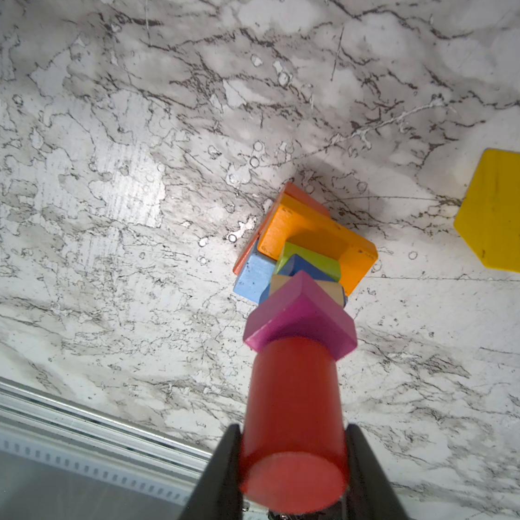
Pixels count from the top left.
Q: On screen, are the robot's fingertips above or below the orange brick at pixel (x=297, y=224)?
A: In the photo, the robot's fingertips are below the orange brick at pixel (x=297, y=224).
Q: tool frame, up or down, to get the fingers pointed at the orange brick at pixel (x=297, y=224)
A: In the gripper's own frame, pointing straight at the orange brick at pixel (x=297, y=224) requires the gripper to move up.
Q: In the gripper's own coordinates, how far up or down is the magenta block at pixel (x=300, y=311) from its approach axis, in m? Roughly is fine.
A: For the arm to point straight at the magenta block at pixel (x=300, y=311), its up/down shift in the gripper's own frame is 0.03 meters up.
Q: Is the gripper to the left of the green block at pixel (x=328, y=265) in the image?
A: yep
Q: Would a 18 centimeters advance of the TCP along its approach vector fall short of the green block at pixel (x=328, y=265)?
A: nope
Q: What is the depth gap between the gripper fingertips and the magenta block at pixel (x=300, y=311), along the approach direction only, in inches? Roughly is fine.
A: The fingertips would draw level with the magenta block at pixel (x=300, y=311) after a forward move of 1 inch.
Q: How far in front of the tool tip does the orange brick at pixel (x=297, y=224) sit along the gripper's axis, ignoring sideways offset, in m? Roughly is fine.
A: Along where the gripper points, the separation between its tips and the orange brick at pixel (x=297, y=224) is 0.08 meters.
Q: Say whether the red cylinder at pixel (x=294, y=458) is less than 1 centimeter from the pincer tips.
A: nope
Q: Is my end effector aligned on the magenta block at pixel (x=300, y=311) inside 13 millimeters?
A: nope
